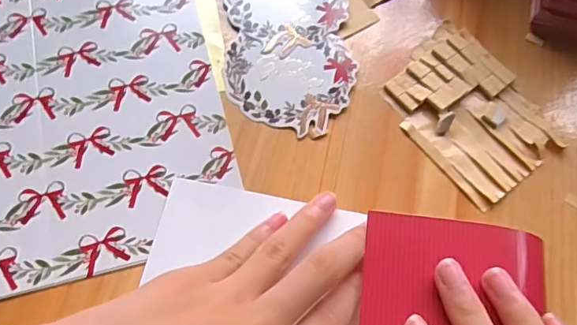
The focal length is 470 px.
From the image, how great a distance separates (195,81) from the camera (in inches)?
9.60

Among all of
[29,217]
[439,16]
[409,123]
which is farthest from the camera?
[439,16]

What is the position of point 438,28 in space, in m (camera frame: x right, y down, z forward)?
(0.085, -0.076, 0.265)

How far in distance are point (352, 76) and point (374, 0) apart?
56 millimetres

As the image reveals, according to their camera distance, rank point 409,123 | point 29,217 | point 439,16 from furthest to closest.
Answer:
point 439,16, point 409,123, point 29,217

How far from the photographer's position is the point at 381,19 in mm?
268

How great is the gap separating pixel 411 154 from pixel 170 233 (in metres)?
0.121

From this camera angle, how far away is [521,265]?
0.204 metres

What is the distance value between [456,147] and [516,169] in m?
0.031

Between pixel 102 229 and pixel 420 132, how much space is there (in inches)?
6.24

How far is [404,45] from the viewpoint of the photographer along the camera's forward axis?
0.857 ft

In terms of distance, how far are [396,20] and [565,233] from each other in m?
0.143

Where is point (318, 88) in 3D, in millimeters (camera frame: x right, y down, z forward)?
(16, -38, 244)

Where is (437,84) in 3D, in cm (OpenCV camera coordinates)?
(7.8, -4.1, 24.4)

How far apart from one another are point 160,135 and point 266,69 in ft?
0.211

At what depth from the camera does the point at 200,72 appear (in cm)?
24.6

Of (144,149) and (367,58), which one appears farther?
(367,58)

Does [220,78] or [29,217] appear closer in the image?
[29,217]

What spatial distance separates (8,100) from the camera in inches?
9.21

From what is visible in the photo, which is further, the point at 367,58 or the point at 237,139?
the point at 367,58

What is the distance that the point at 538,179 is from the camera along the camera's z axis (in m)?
0.229

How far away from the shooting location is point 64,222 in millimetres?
209

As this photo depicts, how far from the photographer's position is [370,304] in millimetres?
184
